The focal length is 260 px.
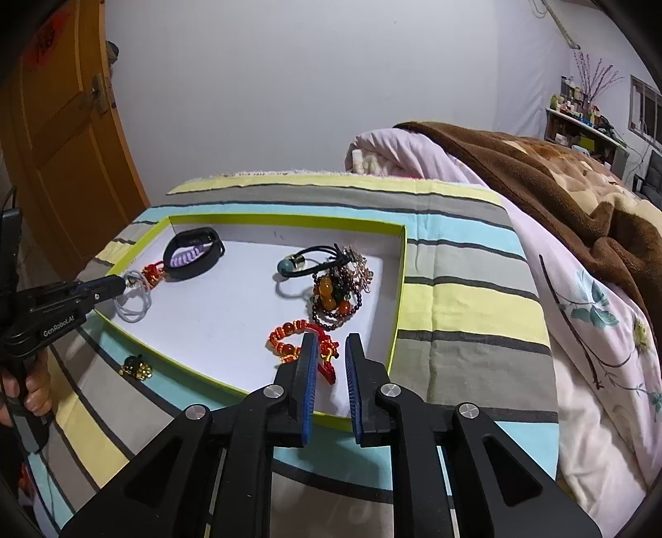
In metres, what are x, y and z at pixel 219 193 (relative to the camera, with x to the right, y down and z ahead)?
(-0.174, -0.134, 0.364)

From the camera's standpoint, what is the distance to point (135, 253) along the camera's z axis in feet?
0.744

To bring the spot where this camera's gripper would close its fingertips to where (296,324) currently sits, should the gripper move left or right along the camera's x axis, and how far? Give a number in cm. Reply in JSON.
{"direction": "left", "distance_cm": 2.3}

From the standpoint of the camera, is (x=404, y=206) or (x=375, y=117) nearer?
(x=404, y=206)

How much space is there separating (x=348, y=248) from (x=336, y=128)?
3.830ft

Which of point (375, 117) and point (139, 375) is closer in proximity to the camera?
point (139, 375)

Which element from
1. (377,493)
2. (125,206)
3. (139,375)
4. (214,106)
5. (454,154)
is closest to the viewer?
(377,493)

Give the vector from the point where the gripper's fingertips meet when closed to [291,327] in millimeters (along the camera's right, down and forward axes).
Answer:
(-26, -4, 37)

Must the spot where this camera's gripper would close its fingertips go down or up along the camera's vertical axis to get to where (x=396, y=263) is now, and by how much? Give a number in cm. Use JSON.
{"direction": "up", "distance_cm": 4.8}

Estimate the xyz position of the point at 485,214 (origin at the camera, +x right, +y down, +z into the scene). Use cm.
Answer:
(17.9, -7.2, 24.7)

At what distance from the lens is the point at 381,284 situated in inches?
7.54

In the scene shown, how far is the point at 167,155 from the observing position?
101.4 cm

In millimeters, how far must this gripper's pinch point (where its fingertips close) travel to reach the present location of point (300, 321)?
45

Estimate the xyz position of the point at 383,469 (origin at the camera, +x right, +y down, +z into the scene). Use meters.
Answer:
(0.028, 0.098, 0.101)

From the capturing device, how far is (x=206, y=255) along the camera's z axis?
0.707 ft

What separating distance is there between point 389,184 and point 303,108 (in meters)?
1.015

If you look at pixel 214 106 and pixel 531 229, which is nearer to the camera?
pixel 531 229

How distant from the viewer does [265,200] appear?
0.319 meters

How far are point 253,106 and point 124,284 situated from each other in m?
1.139

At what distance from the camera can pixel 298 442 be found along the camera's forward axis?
0.209ft

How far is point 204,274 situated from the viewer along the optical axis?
22.2 centimetres

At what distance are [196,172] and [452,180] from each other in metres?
1.231

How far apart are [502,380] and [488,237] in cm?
15.2

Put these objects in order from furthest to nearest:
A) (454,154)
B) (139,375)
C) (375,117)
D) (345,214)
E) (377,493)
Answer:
(375,117)
(454,154)
(345,214)
(139,375)
(377,493)

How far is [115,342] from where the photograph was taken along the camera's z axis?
171mm

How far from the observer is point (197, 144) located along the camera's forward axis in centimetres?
102.5

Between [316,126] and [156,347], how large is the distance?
4.063 ft
